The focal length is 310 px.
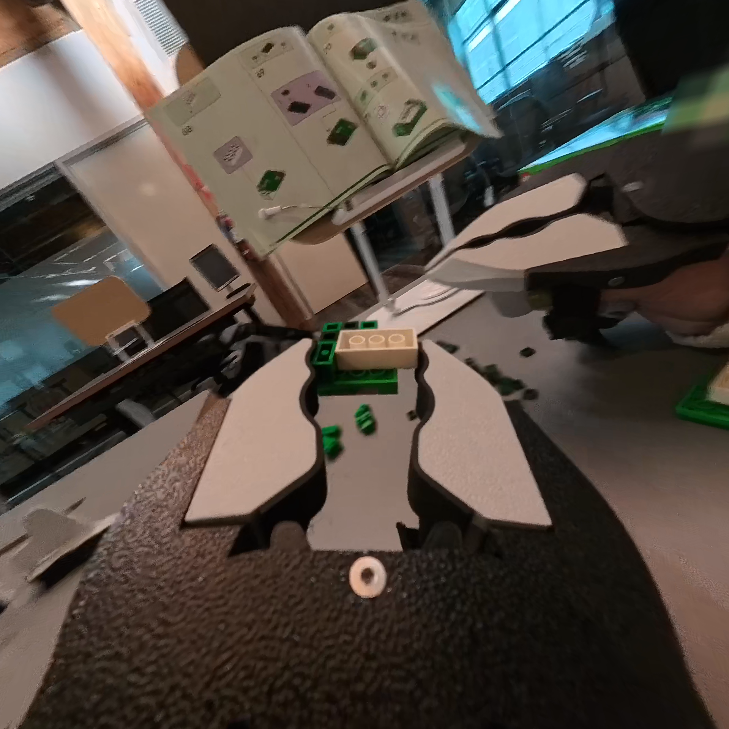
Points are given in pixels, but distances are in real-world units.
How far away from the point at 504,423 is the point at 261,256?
1.045 feet

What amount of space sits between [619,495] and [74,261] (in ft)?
14.56

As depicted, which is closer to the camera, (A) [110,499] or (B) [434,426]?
(B) [434,426]

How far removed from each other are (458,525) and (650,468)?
140 millimetres

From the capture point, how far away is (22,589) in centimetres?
27.4

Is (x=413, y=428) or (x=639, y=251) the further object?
(x=413, y=428)

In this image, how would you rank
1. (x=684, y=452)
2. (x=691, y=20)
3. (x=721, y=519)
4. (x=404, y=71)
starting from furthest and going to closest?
1. (x=691, y=20)
2. (x=404, y=71)
3. (x=684, y=452)
4. (x=721, y=519)

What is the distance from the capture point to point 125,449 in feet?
1.56

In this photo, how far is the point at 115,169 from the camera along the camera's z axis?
2.91 m

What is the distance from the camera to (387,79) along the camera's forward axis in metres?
0.33

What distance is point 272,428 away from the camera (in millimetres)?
82

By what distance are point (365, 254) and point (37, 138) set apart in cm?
410.9

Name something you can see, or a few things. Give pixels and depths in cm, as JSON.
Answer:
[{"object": "green-edged partial build", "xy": [694, 410], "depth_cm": 14.9}, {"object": "grey table", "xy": [592, 453], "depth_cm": 16.2}, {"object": "open instruction booklet", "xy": [307, 118], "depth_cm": 32.1}, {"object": "white brick", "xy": [376, 349], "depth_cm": 11.7}]

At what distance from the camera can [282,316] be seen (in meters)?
2.46

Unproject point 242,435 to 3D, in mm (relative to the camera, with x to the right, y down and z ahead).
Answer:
(-32, 19, 80)

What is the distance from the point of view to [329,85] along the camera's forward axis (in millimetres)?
330

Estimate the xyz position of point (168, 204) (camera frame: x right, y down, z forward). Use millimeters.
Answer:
(-1993, -1627, 3102)

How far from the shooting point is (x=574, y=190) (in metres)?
0.16
